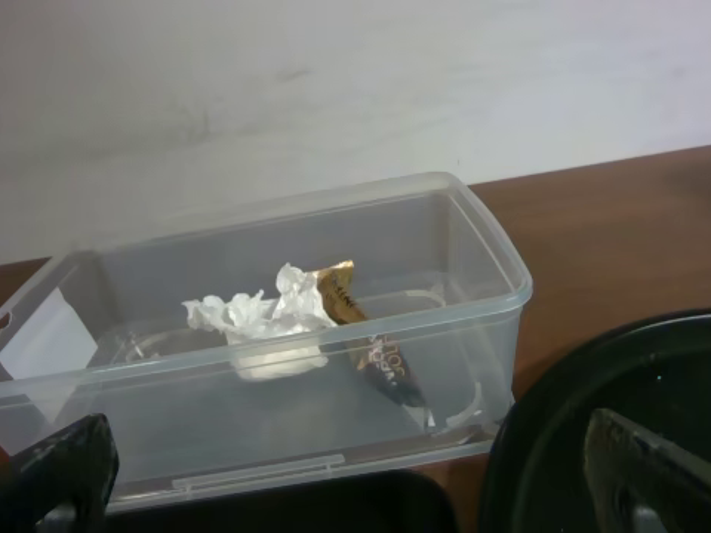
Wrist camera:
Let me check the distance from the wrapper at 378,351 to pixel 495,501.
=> 96 millimeters
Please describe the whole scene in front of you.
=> A clear plastic tub sits on a brown wooden-looking surface against a pale wall, with a crumpled white wad and a black and gold wrapper inside. A dark round container is partly visible at the lower right, and another dark object is at the bottom edge. My dark gripper fingers show at the lower left and lower right.
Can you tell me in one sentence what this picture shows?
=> It shows a clear plastic tub on a brown surface, holding a crumpled white wad and a black and gold wrapper, with dark containers partly visible in front of it and to the right.
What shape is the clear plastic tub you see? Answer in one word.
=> Rectangular
